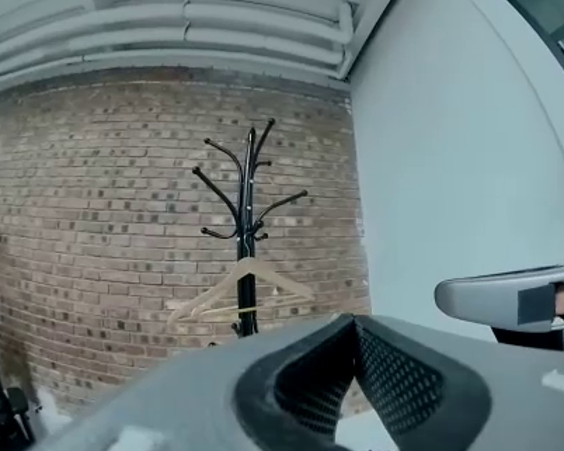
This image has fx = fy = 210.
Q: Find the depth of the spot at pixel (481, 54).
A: 13.3 in.
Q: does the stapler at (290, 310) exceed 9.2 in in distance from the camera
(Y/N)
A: I don't see the stapler anywhere in the frame.
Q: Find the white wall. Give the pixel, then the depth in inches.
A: (459, 138), 19.0 in
